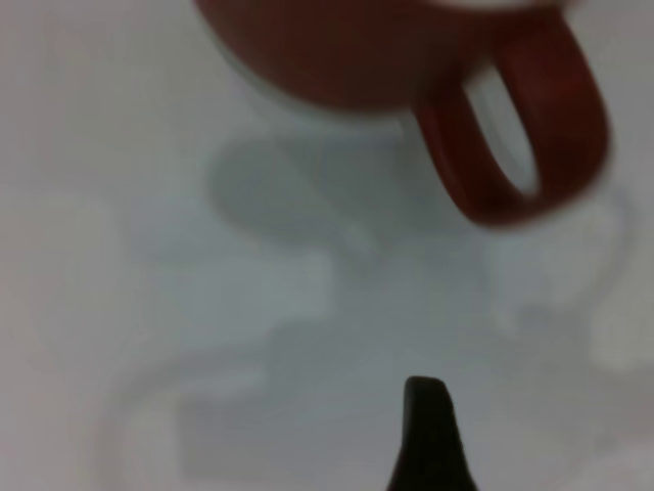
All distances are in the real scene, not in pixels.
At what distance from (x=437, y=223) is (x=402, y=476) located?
11.0 centimetres

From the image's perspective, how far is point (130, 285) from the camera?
0.569 feet

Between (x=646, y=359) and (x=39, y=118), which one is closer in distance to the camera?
(x=39, y=118)

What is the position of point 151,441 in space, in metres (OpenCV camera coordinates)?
(-0.048, 0.054, 0.179)

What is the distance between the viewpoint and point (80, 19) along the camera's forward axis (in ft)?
0.54

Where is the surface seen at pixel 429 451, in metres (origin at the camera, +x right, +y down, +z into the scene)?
(0.016, 0.031, 0.095)

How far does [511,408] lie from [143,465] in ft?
0.37

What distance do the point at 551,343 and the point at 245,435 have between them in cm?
10.0

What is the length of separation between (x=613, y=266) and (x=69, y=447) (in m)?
0.17

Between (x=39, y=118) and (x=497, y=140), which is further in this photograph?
(x=497, y=140)

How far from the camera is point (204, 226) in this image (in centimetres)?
17.6

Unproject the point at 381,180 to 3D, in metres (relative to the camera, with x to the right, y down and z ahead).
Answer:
(0.018, -0.021, 0.185)

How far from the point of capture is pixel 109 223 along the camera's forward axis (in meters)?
0.17

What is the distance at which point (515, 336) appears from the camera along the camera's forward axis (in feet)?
0.65

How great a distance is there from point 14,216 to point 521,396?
159 millimetres

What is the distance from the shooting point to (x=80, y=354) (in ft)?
0.57

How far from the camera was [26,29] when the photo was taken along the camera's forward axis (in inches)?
6.38

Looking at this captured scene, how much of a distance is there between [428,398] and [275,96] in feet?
0.33

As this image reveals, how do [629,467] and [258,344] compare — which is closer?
[258,344]

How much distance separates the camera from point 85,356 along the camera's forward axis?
17.3cm

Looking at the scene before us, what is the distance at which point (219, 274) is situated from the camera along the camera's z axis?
0.584ft
